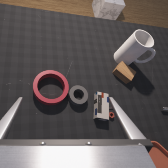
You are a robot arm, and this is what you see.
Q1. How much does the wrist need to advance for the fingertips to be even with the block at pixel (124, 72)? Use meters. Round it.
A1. 0.26m.

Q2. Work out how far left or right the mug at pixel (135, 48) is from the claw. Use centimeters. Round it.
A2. Right 22cm.

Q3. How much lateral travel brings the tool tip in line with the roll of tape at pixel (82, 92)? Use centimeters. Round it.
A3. Right 5cm.

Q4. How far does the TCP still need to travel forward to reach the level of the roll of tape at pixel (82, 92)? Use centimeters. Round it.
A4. 18cm.

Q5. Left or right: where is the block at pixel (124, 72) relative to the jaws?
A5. Right.

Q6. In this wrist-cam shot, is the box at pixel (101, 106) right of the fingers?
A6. Yes.

